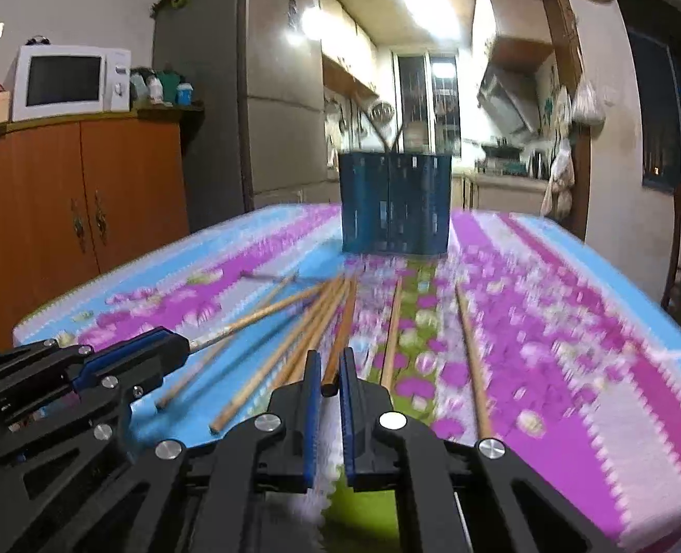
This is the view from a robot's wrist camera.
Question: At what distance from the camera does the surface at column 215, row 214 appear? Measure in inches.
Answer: 44.1 in.

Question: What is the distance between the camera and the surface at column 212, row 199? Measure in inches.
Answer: 43.5 in.

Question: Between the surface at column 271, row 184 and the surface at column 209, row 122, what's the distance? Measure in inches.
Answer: 13.6 in.

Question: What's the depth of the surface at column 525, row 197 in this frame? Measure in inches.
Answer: 60.0 in.

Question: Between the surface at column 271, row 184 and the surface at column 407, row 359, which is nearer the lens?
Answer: The surface at column 407, row 359.

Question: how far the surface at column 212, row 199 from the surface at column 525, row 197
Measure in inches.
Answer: 62.0 in.

